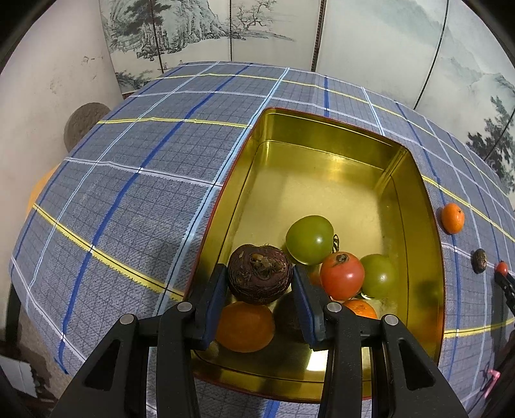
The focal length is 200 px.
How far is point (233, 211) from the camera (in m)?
0.168
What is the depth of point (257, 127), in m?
0.175
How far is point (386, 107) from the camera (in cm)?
34.2
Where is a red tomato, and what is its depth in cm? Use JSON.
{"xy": [342, 273], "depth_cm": 11.2}
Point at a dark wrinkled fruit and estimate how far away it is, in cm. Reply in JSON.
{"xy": [260, 272], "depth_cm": 10.4}
